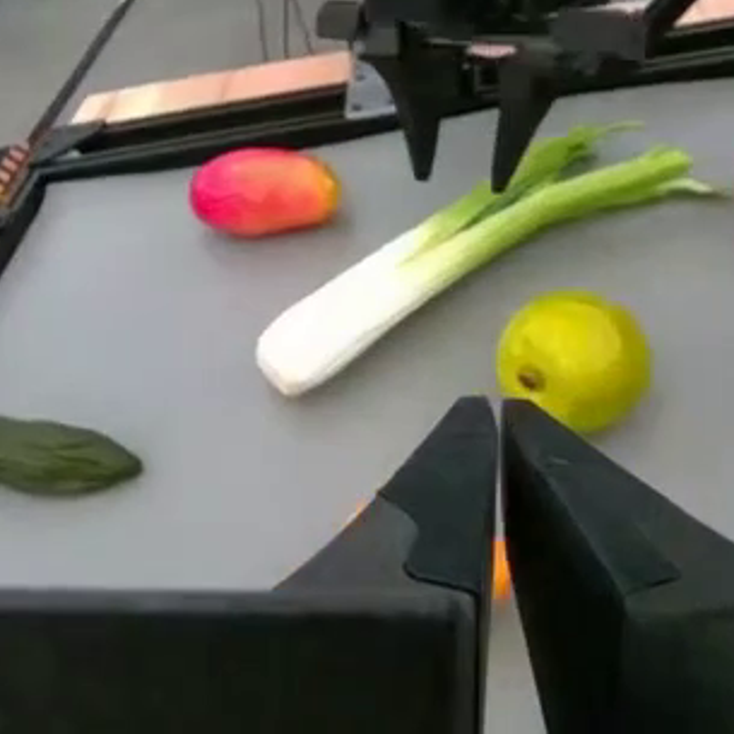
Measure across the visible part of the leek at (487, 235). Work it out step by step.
True span: about 29.4 cm
Edges: (256, 348), (667, 149)
Apparent span = sqrt((667 - 256)^2 + (348 - 149)^2) = 457 px
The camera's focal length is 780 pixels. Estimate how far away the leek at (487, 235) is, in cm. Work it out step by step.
Distance = focal length * true span / apparent span = 780 * 29.4 / 457 = 50.2 cm
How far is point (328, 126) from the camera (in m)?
0.660
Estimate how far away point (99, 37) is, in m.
3.024
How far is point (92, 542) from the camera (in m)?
0.410
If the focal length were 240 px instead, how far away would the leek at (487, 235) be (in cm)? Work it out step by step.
Distance = focal length * true span / apparent span = 240 * 29.4 / 457 = 15.4 cm
